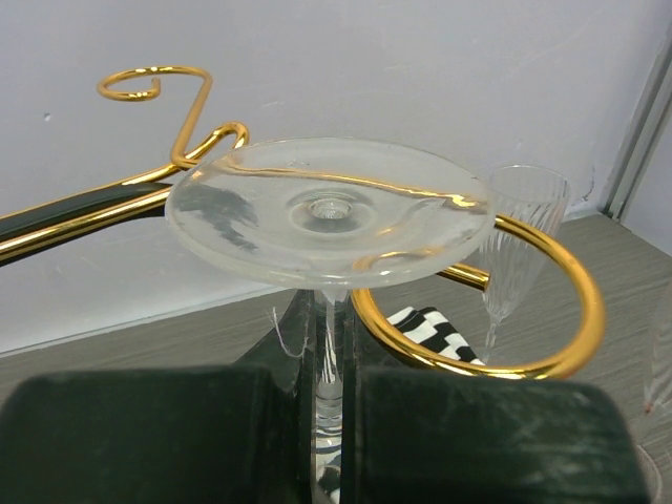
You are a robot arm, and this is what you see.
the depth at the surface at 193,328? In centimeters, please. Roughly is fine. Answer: Roughly 46 centimeters from the viewpoint.
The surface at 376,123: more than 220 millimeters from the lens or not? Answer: Yes.
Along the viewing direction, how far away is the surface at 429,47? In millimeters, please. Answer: About 422 millimeters.
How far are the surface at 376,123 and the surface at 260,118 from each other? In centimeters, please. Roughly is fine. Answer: approx 13 centimeters
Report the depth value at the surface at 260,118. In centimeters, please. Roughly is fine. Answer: I'd estimate 41 centimeters.
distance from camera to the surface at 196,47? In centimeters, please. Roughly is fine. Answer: Around 36 centimeters.
